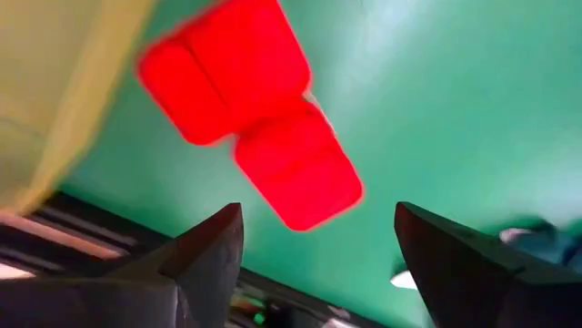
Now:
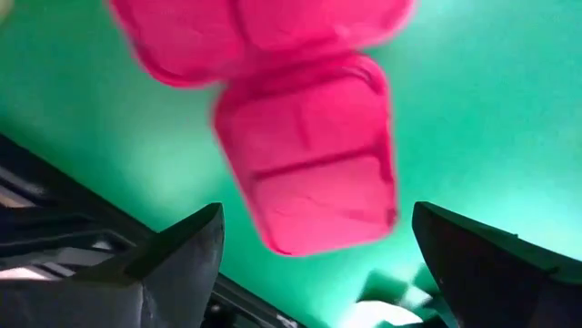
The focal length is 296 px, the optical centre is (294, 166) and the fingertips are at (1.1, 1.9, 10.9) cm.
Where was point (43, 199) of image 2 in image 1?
[134, 246]
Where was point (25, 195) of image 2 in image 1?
[123, 246]
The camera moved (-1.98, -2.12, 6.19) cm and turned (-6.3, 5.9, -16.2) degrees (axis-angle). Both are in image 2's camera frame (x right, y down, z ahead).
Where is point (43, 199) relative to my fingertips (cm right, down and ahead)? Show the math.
Same point in image 1: (134, 246)
Lens distortion: small
Corrected for the turn = (134, 246) rotated by (6.3, -5.9, 16.2) degrees = (83, 162)
Disparity in x = 83 - 43 = 40 px
Pixels from centre = 83 - 294 = -211 px
Depth = (focal length * move right - pixels from centre * move ahead) / disparity = (296 * (-1.98) - (-211) * 6.19) / 40 = (-586.08 - (-1306.09)) / 40 = 720.01 / 40 = 18.0 cm
Right of the camera: about -15.5 cm
Down from the camera: about 2.1 cm
From the fingertips = (right, down, depth) - fingertips = (-15.5, 2.1, 18.0) - (1.1, 1.9, 10.9) = (-16.6, 0.2, 7.1) cm
Would closing now pinch that exact spot? no
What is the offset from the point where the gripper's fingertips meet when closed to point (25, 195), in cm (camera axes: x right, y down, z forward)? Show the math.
Same point in image 1: (123, 246)
Lens distortion: small
Corrected for the turn = (123, 246) rotated by (6.3, -5.9, 16.2) degrees = (71, 159)
Disparity in x = 71 - 25 = 46 px
Pixels from centre = 71 - 294 = -223 px
Depth = (focal length * move right - pixels from centre * move ahead) / disparity = (296 * (-1.98) - (-223) * 6.19) / 46 = (-586.08 - (-1380.37)) / 46 = 794.29 / 46 = 17.3 cm
Right of the camera: about -16.0 cm
Down from the camera: about 1.7 cm
From the fingertips = (right, down, depth) - fingertips = (-16.0, 1.7, 17.3) - (1.1, 1.9, 10.9) = (-17.1, -0.2, 6.4) cm
Would closing now pinch that exact spot? no
